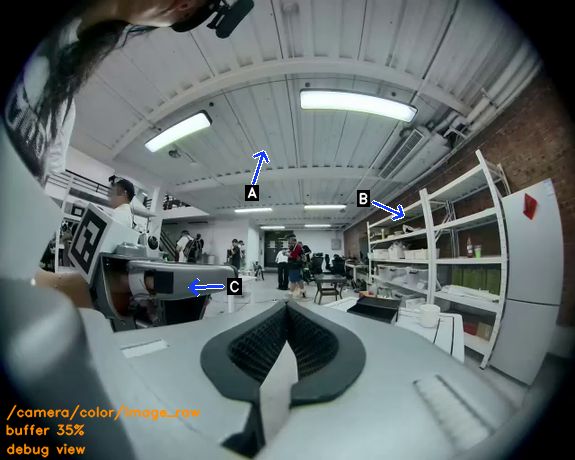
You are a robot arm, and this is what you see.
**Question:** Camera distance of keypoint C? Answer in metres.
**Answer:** 0.10

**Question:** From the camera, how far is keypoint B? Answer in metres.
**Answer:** 2.13

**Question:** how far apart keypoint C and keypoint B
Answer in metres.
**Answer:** 3.09

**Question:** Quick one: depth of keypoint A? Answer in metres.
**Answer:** 2.22

